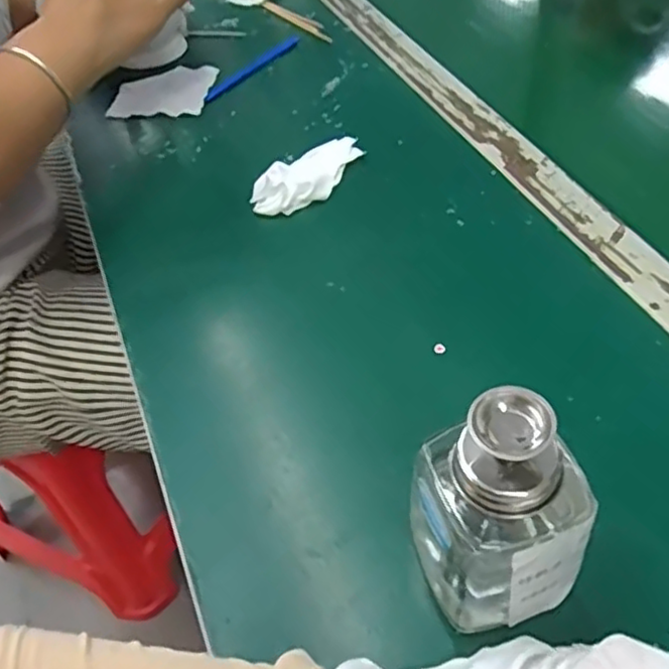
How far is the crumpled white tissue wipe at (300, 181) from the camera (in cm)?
52.4
